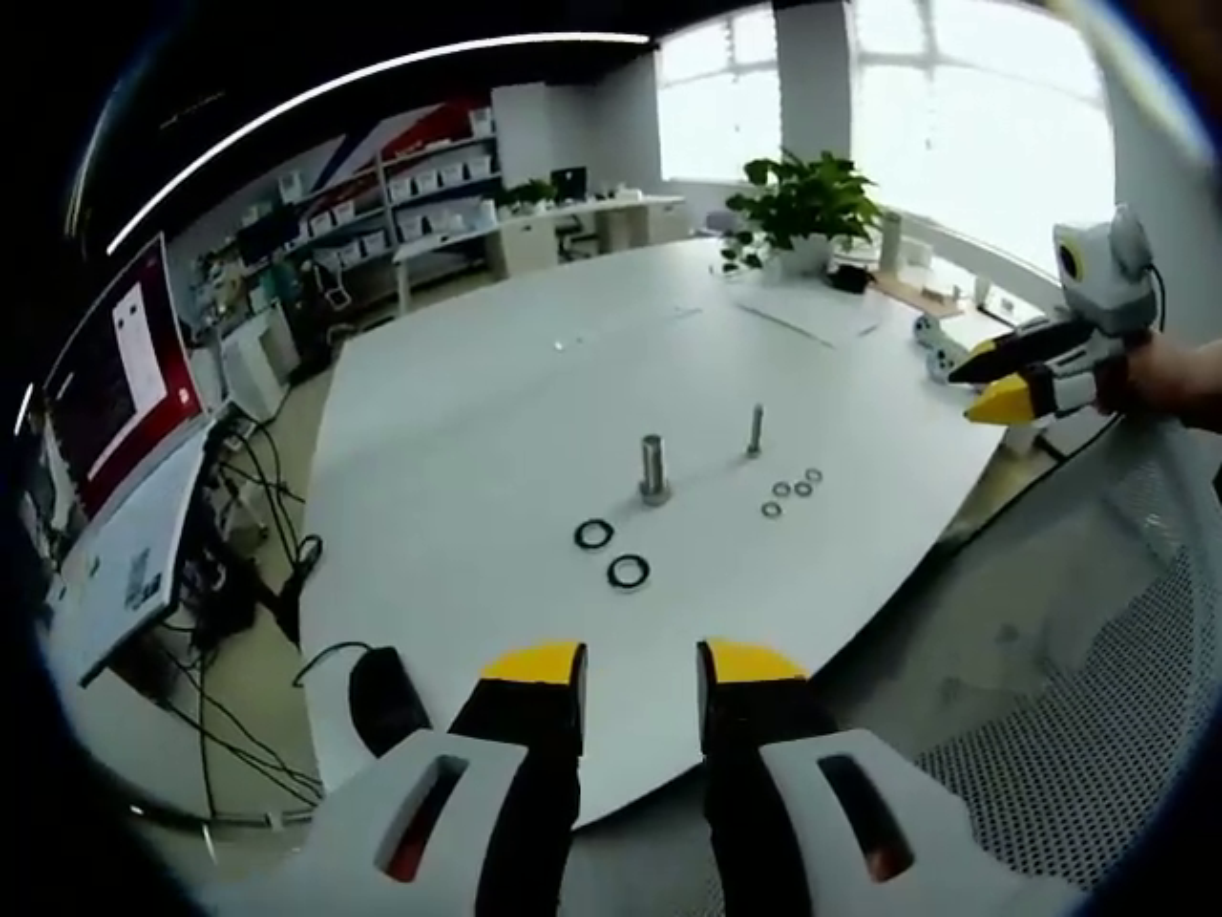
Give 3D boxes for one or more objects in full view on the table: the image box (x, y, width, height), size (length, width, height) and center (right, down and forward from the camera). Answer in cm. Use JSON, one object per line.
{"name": "large metal bolt", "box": [640, 434, 30, 72], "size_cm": [2.3, 1.5, 6.4], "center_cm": [3.8, 1.3, 36.4]}

